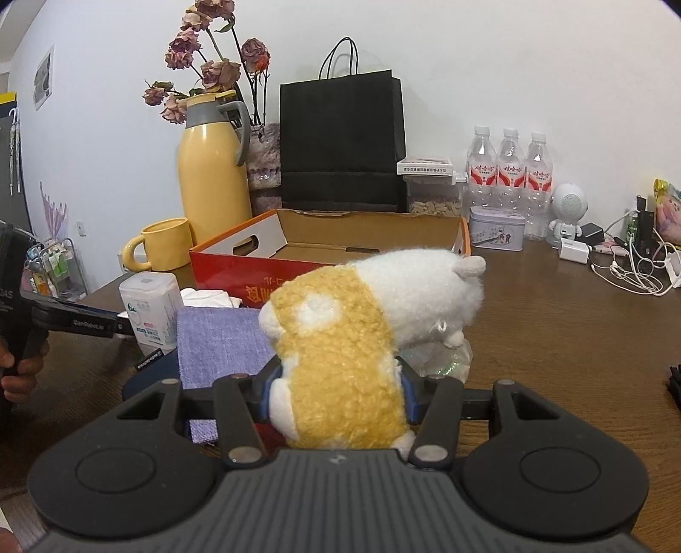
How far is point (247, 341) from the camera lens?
0.25 metres

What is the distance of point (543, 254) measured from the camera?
0.49m

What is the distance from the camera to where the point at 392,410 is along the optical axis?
0.09 meters

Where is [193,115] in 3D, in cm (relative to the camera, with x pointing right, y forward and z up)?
(-27.5, 48.9, 31.7)

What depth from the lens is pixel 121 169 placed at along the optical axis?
3.143 feet

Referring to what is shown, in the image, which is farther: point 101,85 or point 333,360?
point 101,85

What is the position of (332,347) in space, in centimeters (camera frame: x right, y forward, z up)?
(-0.3, 10.6, -2.1)

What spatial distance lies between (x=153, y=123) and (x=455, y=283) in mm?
1095

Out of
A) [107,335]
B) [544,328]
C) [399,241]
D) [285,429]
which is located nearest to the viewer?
[285,429]

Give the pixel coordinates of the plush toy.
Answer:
(361, 340)

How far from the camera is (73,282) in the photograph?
138.7cm

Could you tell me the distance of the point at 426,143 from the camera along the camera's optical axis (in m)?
0.61

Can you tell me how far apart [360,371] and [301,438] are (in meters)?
0.03

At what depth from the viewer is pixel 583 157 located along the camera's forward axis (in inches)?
19.20

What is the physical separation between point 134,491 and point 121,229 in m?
1.39

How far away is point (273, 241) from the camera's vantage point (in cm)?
53.3

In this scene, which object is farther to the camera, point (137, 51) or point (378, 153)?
point (137, 51)

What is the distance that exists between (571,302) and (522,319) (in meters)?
0.11
